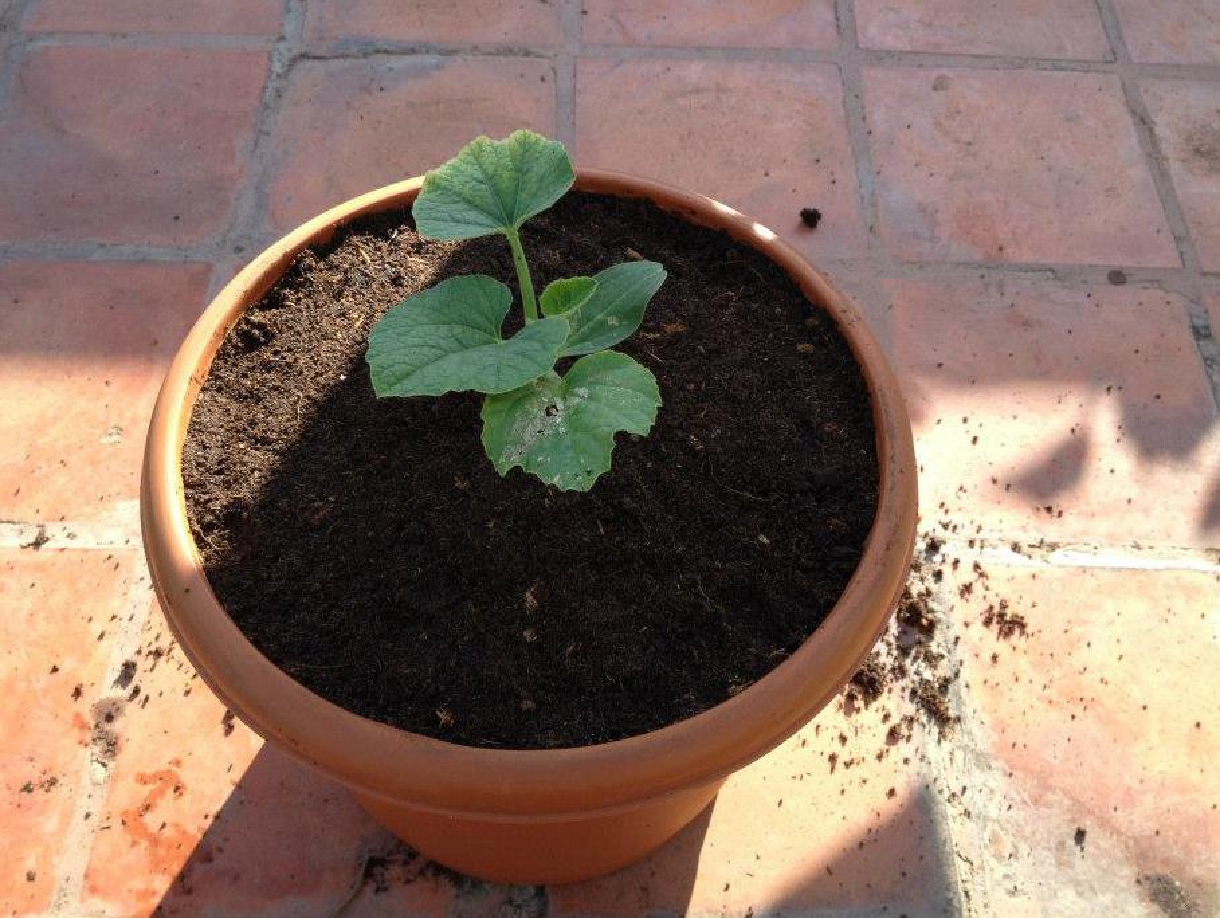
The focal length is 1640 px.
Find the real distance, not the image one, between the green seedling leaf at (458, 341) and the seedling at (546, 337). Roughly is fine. 50 millimetres
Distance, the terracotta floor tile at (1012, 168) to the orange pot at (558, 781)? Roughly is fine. 797 millimetres
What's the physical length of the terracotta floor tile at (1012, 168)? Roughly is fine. 244 millimetres
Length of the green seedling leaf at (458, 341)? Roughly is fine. 93 millimetres
